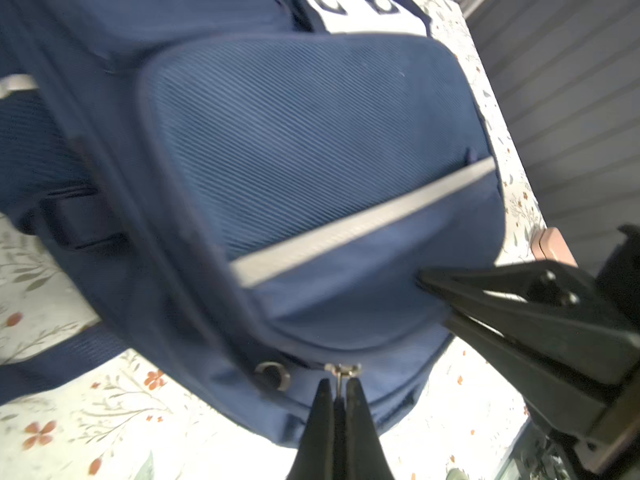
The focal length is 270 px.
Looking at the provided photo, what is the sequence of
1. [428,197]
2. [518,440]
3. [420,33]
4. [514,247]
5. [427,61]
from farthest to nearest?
[514,247], [518,440], [420,33], [427,61], [428,197]

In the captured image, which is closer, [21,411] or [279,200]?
[279,200]

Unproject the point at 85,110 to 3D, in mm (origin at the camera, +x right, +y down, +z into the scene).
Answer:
(-91, -47, 111)

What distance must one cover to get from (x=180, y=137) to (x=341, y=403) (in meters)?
0.10

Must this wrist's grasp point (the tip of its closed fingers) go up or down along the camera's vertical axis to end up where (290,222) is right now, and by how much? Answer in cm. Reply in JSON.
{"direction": "up", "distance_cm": 5.7}

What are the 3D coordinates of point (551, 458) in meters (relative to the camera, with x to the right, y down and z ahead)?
(0.313, 0.277, 0.344)

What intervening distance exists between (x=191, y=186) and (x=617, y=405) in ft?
0.56

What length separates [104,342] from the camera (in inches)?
7.34

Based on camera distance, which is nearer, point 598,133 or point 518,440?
point 518,440

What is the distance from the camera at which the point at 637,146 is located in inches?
17.26

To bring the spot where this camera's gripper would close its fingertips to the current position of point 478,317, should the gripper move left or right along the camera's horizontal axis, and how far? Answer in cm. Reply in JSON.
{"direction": "right", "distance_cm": 6.0}

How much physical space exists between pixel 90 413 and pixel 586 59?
812 millimetres

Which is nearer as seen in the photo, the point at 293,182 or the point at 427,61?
the point at 293,182

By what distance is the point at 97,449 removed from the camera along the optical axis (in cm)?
17.6

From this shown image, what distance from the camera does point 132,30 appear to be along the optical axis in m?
0.11

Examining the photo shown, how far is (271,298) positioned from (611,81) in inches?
27.62

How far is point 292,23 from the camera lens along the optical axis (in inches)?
6.18

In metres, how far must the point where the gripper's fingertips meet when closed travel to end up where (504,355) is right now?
0.07

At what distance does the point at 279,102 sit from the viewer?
12.0 centimetres

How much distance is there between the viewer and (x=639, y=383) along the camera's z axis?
87 millimetres

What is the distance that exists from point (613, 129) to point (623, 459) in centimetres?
61.4

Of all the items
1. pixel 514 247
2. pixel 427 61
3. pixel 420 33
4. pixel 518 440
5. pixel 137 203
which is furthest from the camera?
pixel 514 247

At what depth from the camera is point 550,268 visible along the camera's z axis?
12.1 centimetres

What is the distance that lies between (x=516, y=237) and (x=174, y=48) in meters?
0.55

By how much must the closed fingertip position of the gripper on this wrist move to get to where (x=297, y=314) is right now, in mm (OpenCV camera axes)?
(-14, -24, 4)

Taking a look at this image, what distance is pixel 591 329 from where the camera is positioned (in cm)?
8.8

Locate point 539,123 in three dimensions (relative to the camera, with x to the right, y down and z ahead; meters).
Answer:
(0.471, -0.234, 0.544)
